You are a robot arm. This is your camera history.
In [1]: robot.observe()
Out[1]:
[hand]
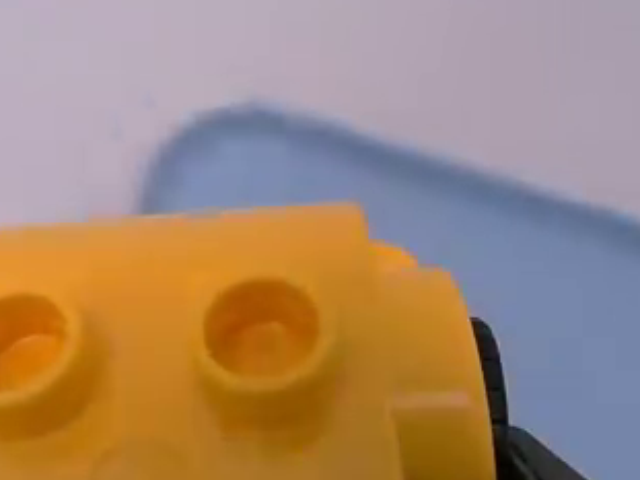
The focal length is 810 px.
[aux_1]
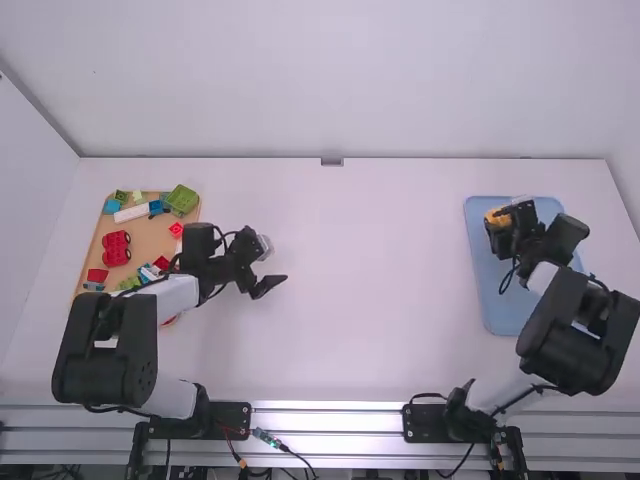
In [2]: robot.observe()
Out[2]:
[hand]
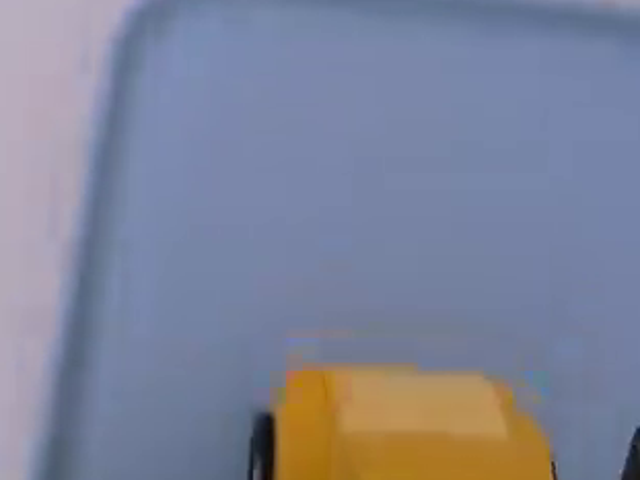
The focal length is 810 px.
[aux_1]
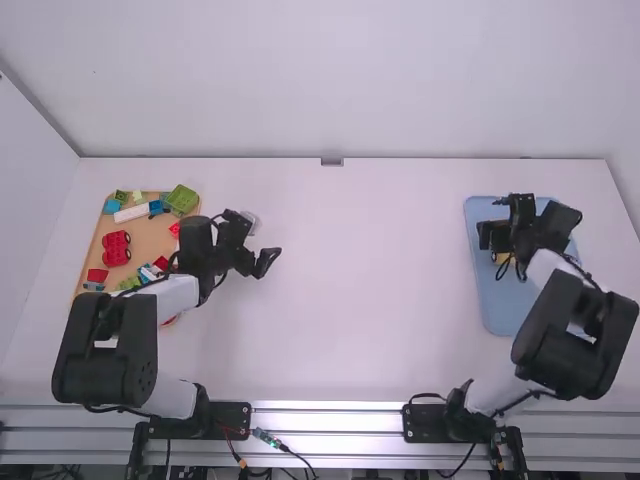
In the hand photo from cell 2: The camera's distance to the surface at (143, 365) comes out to 7.9 inches.
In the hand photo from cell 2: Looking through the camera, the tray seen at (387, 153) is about 9.1 inches away.
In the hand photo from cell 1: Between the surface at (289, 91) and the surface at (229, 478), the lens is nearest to the surface at (229, 478).
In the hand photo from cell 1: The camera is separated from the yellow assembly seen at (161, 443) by 2.7 inches.
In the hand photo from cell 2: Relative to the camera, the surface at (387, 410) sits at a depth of 6.5 inches.
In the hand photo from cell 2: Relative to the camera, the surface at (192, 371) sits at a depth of 7.9 inches.
